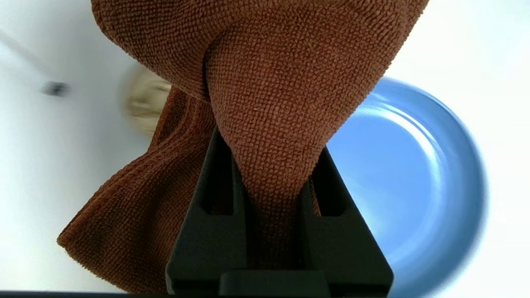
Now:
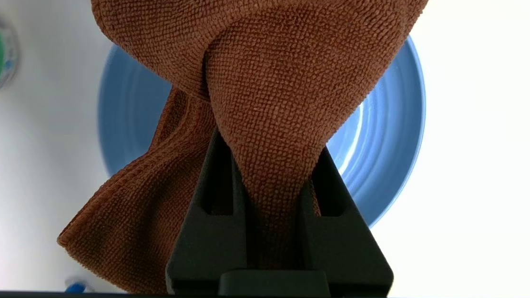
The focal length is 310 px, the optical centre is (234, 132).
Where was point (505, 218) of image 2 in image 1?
out of view
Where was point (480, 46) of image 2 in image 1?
[522, 162]
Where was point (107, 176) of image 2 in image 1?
hidden
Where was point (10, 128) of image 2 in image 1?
hidden
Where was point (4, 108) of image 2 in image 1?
hidden
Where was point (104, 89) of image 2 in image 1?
hidden
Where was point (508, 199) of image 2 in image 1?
out of view
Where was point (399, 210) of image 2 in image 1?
[453, 282]
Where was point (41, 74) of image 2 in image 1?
hidden
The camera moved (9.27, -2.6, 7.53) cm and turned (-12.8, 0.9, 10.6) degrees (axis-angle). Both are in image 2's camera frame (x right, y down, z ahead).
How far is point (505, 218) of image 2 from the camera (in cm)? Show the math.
In image 1: out of view, so can't triangulate
Estimated depth ≈ 25.1 cm
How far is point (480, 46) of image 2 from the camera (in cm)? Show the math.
In image 1: (522, 162)
Lens distortion: small
Corrected for the turn = (522, 162) rotated by (12.8, -0.9, -10.6) degrees = (514, 39)
Disparity in x = 514 - 480 = 34 px
Pixels from centre = 514 - 234 = 280 px
Depth = (focal length × move right - pixels from centre × move ahead) / disparity = (310 × 9.27 - 280 × 7.53) / 34 = (2873.7 - 2108.4) / 34 = 765.3 / 34 = 22.5 cm
